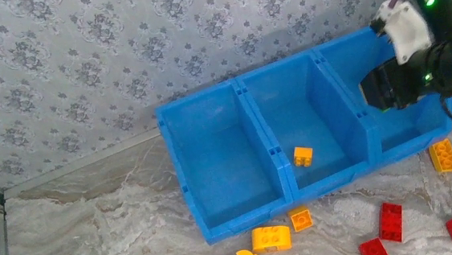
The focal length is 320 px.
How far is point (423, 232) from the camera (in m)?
0.517
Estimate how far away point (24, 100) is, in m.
0.514
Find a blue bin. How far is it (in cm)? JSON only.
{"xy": [233, 134], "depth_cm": 63.5}
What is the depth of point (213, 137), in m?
0.637
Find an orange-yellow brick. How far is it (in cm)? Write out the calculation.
Position in the image: (441, 151)
Endpoints: (437, 142), (449, 171)
Apparent size = √((449 − 437)² + (171 − 142)²) = 31 px
Real size ≈ 5.6 cm
Distance from the camera = focal length × real size / apparent size = 320 × 5.6 / 31 = 57.8 cm
